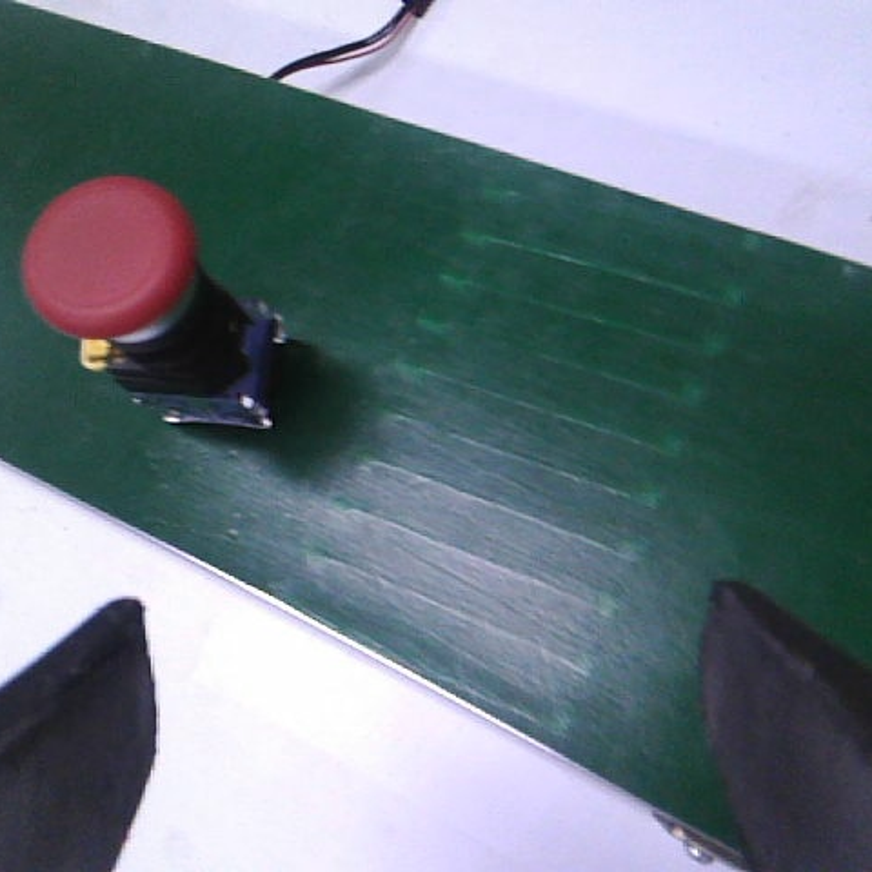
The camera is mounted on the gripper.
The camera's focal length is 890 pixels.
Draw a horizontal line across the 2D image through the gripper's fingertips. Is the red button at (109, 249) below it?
Nope
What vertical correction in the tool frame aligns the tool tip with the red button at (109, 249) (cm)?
3.8cm up
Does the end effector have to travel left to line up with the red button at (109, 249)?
Yep
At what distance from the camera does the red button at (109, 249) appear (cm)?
~18.5cm
